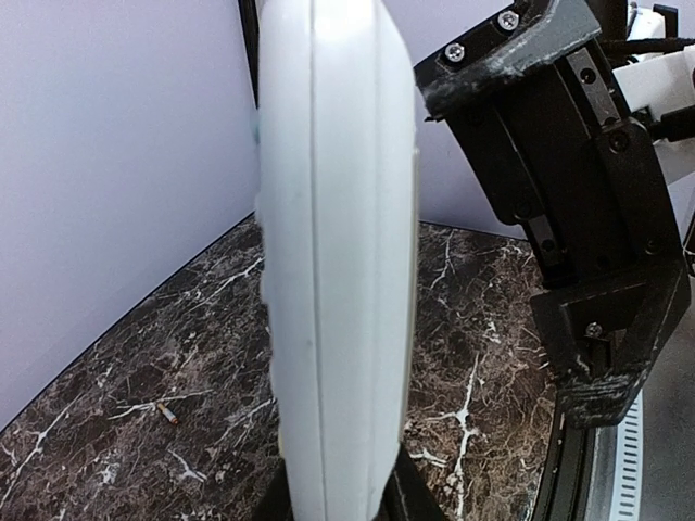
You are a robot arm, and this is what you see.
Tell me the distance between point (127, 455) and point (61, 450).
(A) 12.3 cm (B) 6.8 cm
(A)
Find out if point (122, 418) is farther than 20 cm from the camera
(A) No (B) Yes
(B)
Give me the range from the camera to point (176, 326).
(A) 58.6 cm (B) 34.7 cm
(A)
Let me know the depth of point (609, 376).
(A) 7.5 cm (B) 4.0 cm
(A)
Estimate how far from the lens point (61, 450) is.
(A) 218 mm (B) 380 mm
(B)
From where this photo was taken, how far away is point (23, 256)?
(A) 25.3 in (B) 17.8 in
(B)
